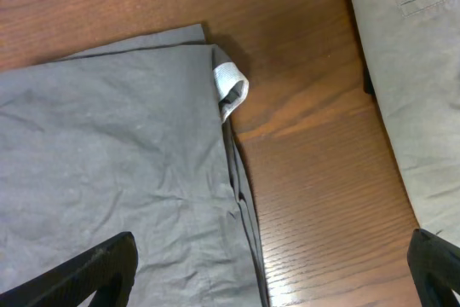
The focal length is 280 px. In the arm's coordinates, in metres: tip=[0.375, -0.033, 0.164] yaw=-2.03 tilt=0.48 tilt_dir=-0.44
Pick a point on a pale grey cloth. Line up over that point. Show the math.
Pale grey cloth: at (455, 55)
Going straight down, the gripper lands at: (272, 197)
Gap right in the picture: about 0.151 m
Gap up in the picture: about 0.123 m
Picture right, in the arm's axes = (cos(yaw), sin(yaw)) = (cos(-2.03), sin(-2.03)) = (-0.443, -0.896)
Picture up, in the arm's axes = (-sin(yaw), cos(yaw)) = (0.896, -0.443)
Move = gap right * picture right + gap up * picture up = 0.151 * (-0.443, -0.896) + 0.123 * (0.896, -0.443) = (0.043, -0.190) m
Target = tip + move = (0.375, -0.033) + (0.043, -0.190) = (0.418, -0.223) m
Distance to move = sqrt(0.043^2 + (-0.190)^2) = 0.195 m
Lined up to begin with (within 0.02 m)? 0.195 >= 0.02, so no
